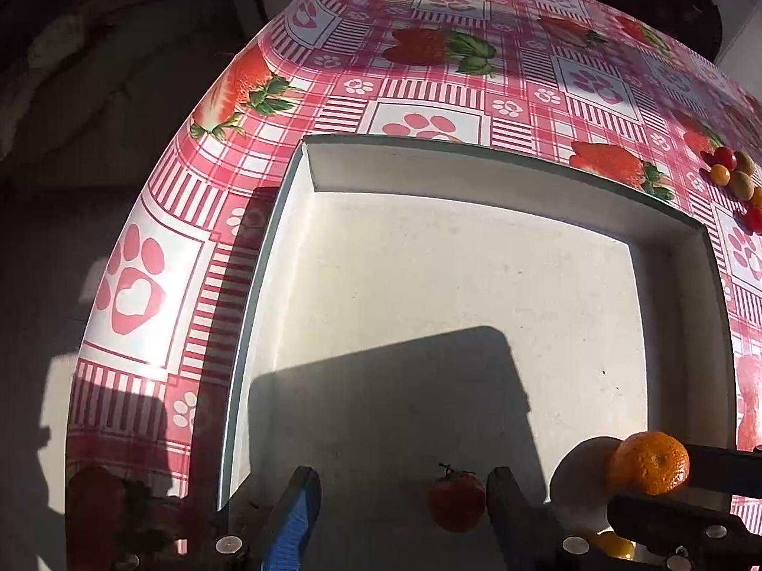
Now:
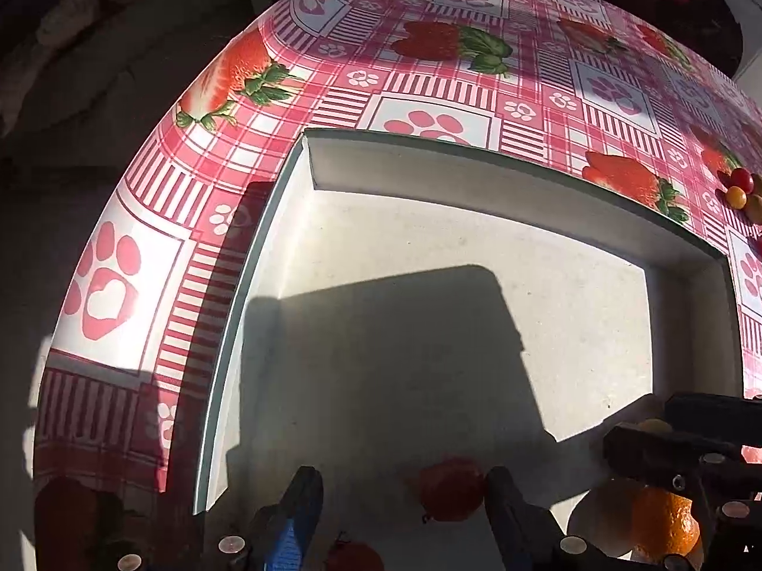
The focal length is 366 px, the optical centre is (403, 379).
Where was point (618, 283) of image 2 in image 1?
[606, 261]
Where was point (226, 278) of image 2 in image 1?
[244, 273]
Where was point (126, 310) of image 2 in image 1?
[152, 307]
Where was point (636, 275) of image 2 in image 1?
[622, 251]
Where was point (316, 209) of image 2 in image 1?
[319, 209]
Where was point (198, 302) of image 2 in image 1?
[218, 297]
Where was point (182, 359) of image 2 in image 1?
[206, 350]
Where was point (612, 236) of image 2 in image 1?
[598, 218]
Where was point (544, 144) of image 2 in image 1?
[532, 137]
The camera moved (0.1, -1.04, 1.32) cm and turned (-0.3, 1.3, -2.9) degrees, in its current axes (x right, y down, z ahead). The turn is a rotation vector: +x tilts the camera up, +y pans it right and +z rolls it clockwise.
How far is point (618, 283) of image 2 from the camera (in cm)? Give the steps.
Match in image 1: (606, 261)
Lens distortion: too large to triangulate
Estimated depth ≈ 15.4 cm
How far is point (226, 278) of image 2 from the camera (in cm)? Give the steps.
Match in image 1: (244, 273)
Lens distortion: too large to triangulate
Estimated depth ≈ 14.2 cm
